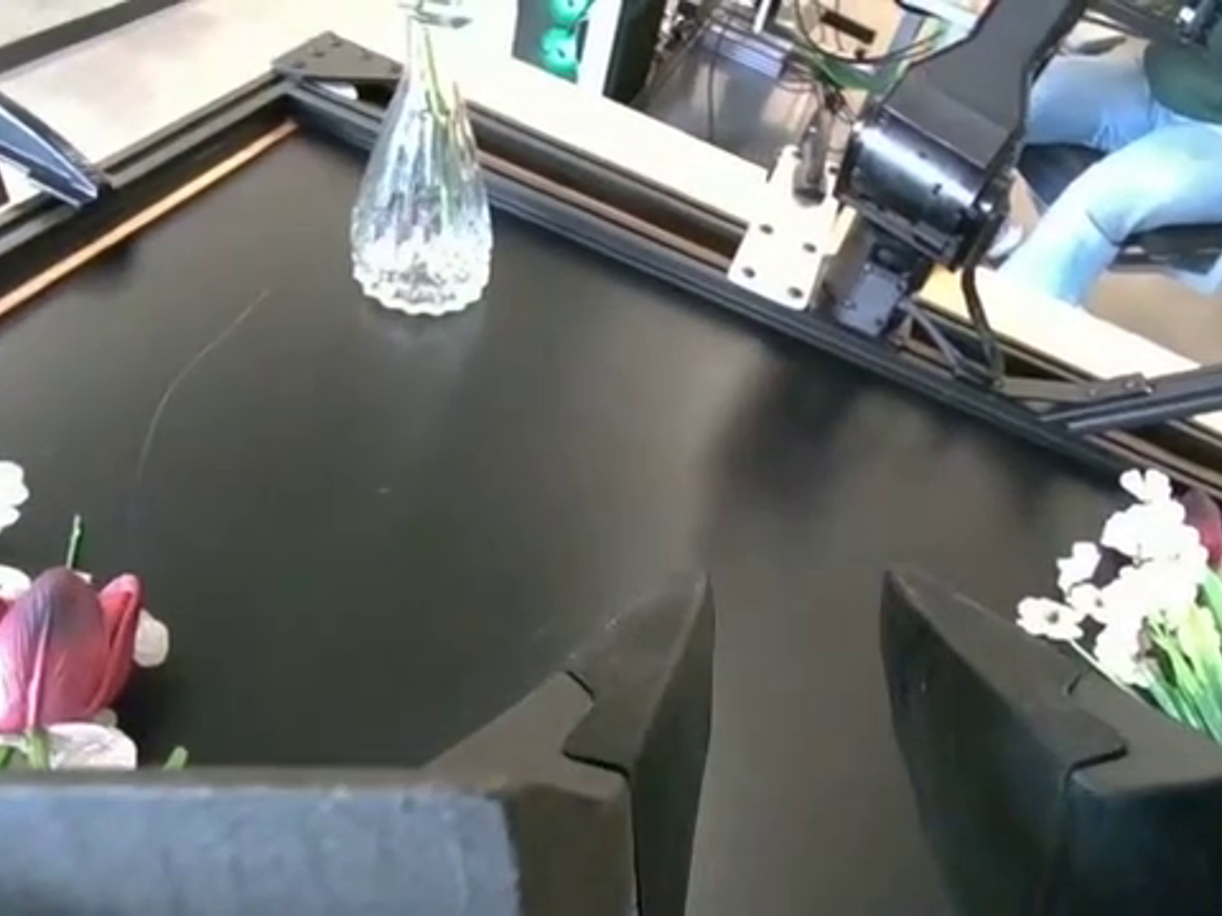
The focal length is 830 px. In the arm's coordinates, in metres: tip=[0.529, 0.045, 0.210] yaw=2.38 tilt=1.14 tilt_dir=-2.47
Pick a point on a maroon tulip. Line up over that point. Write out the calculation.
Maroon tulip: pixel (39, 650)
Spot straight below the gripper: below the picture
Gap right in the picture: about -0.168 m
Gap up in the picture: about 0.060 m
Picture right, in the arm's axes = (cos(yaw), sin(yaw)) = (cos(2.38), sin(2.38)) = (-0.724, 0.690)
Picture up, in the arm's axes = (-sin(yaw), cos(yaw)) = (-0.690, -0.724)
Move = gap right * picture right + gap up * picture up = -0.168 * (-0.724, 0.690) + 0.060 * (-0.690, -0.724) = (0.080, -0.159) m
New position = tip + move = (0.529, 0.045) + (0.080, -0.159) = (0.609, -0.114) m
Distance to move = sqrt(0.080^2 + (-0.159)^2) = 0.178 m
Lined up before the move (within 0.02 m)? 0.178 >= 0.02, so no
